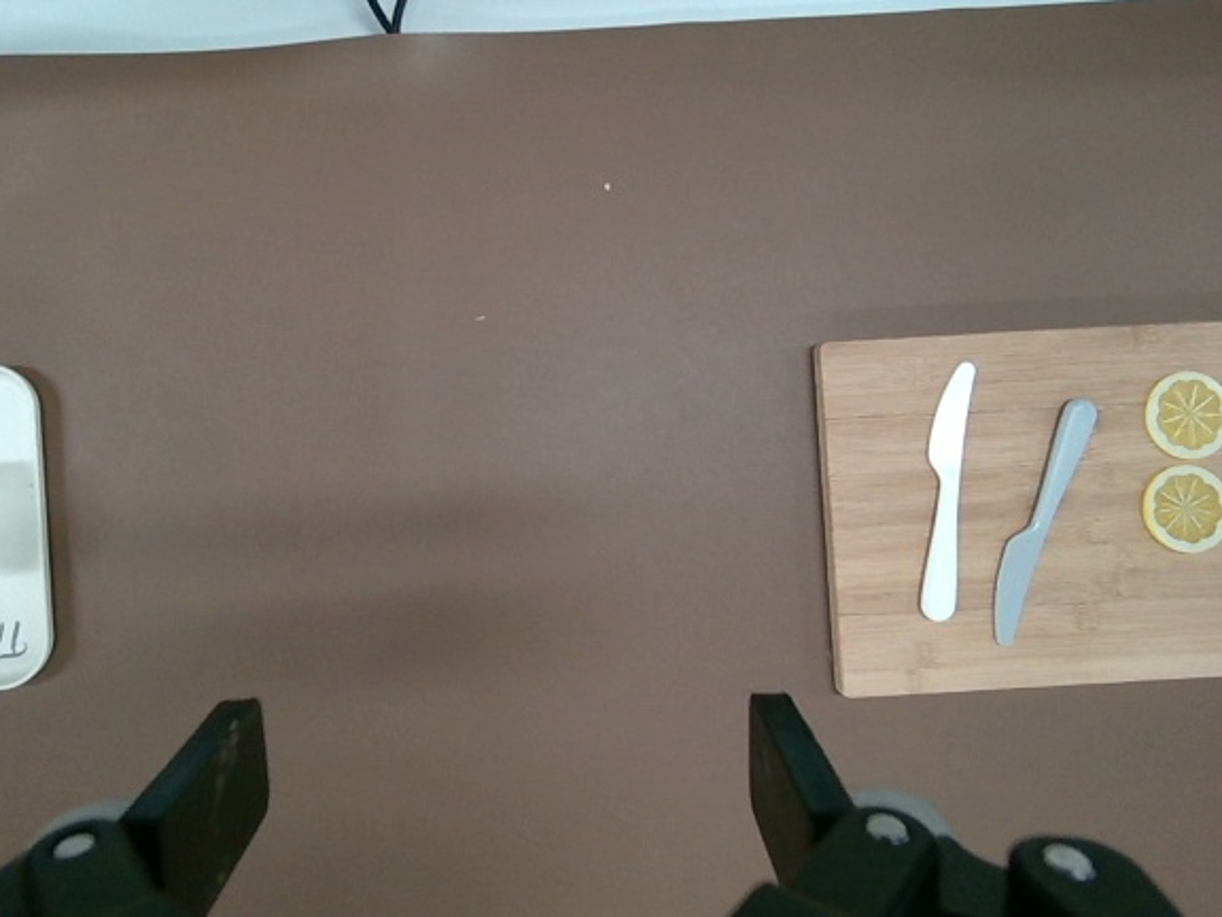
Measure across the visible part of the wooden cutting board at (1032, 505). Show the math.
Physical span ≈ 23.7 cm
Endpoints: (1023, 332), (1043, 683)
Apparent span = √((1043 − 1023)² + (683 − 332)²) = 352 px
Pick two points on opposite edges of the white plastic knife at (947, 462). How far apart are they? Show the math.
Physical span ≈ 16.8 cm
Endpoints: (934, 620), (955, 371)
Apparent span = √((955 − 934)² + (620 − 371)²) = 250 px
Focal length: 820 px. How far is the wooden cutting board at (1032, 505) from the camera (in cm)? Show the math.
Distance from the camera = focal length × physical span ÷ apparent span = 820 × 23.7 ÷ 352 = 55.2 cm
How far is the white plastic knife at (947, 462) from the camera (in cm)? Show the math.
Distance from the camera = focal length × physical span ÷ apparent span = 820 × 16.8 ÷ 250 = 55.1 cm
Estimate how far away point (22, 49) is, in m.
0.58
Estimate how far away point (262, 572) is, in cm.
56.2
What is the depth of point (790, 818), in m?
0.12
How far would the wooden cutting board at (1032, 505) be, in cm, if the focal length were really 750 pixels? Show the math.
Distance from the camera = focal length × physical span ÷ apparent span = 750 × 23.7 ÷ 352 = 50.5 cm
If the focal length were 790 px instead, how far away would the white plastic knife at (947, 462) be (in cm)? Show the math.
Distance from the camera = focal length × physical span ÷ apparent span = 790 × 16.8 ÷ 250 = 53.1 cm
